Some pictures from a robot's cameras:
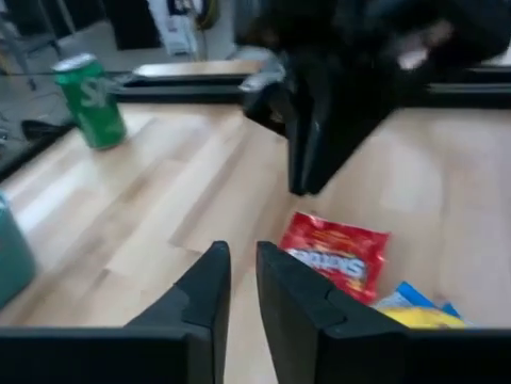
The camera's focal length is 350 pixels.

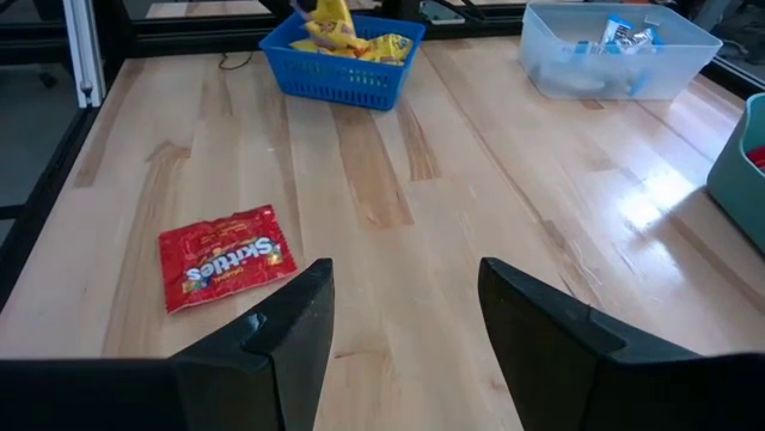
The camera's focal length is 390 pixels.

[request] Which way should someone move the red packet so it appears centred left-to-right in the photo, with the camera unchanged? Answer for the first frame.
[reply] left
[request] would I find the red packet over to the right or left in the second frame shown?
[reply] left
